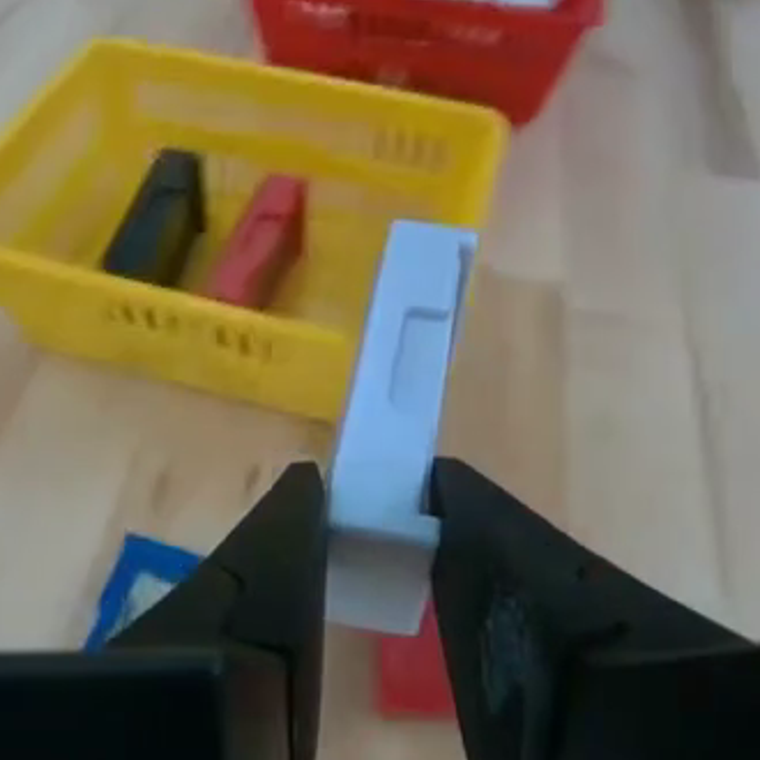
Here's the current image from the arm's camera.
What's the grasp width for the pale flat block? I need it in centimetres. Width-wise, the pale flat block comes in at 1.4 cm.
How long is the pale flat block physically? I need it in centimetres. Tip to tip, the pale flat block measures about 7.0 cm.
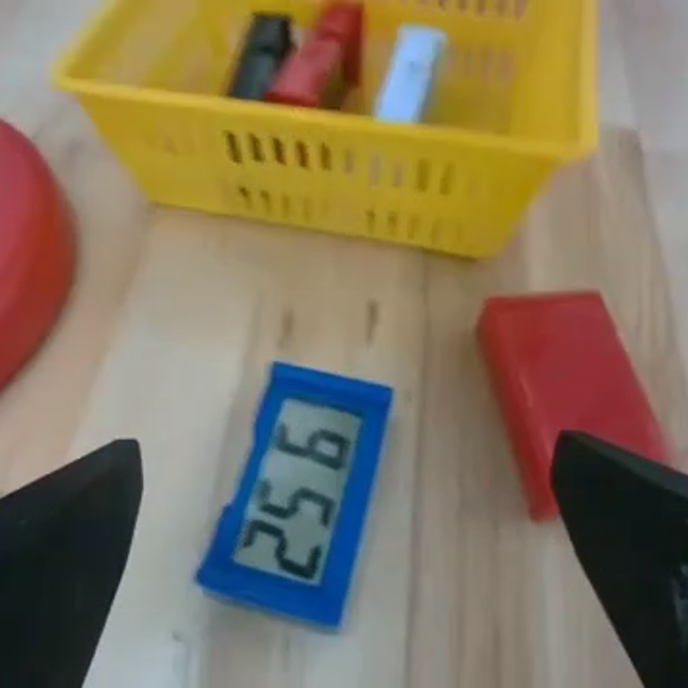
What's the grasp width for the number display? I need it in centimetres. Width-wise, the number display comes in at 3.1 cm.
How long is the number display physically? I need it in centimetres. Tip to tip, the number display measures about 6.1 cm.
